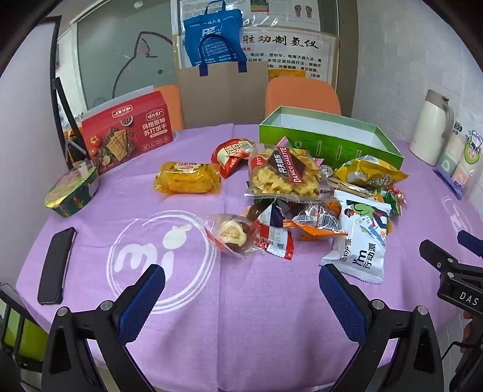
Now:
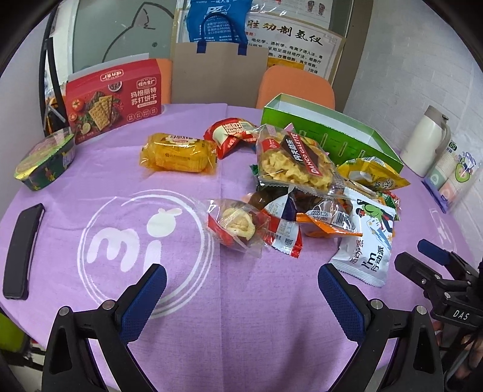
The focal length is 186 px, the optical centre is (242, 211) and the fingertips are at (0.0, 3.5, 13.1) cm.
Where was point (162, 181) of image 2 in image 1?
[175, 203]
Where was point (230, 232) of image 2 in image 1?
[221, 240]
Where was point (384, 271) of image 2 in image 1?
[379, 268]
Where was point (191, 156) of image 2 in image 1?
[196, 180]
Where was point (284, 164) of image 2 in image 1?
[269, 178]
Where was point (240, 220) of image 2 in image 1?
[231, 230]
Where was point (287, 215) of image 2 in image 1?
[274, 222]
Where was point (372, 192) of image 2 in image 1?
[366, 191]
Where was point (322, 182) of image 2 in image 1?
[307, 189]
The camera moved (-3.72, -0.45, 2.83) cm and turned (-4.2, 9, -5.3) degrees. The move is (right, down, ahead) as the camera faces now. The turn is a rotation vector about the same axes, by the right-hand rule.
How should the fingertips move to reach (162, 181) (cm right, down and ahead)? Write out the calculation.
Same point in image 1: (175, 203)
Lens distortion: too large to triangulate
Depth ≈ 22.0 cm
Right of the camera ≈ -10.3 cm
Down from the camera ≈ -3.9 cm
From the fingertips = (right, down, depth) - fingertips = (-10.3, -3.9, 22.0) - (0.0, 3.5, 13.1) = (-10.3, -7.4, 8.9) cm
Between the fingers? no
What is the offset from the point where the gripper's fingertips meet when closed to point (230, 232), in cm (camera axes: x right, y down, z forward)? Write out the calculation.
Same point in image 1: (221, 240)
Lens distortion: small
With the camera's turn undone = (221, 240) rotated by (4.2, -9, 5.3) degrees = (189, 223)
Shift in x = 189 - 230 = -41 px
Pixels from centre = 189 - 242 = -53 px
Depth = (focal length * move right - pixels from centre * move ahead) / shift = (186 * (-3.72) - (-53) * 2.83) / (-41) = (-691.92 - (-149.99)) / (-41) = -541.93 / (-41) = 13.2 cm
Right of the camera = (x - centre x) * depth / focal length = (230 - 242) * 13.2 / 186 = -0.9 cm
Down from the camera = (y - centre y) * depth / focal length = (232 - 211) * 13.2 / 186 = 1.5 cm
From the fingertips = (right, down, depth) - fingertips = (-0.9, 1.5, 13.2) - (0.0, 3.5, 13.1) = (-0.9, -2.0, 0.1) cm
Between the fingers? no
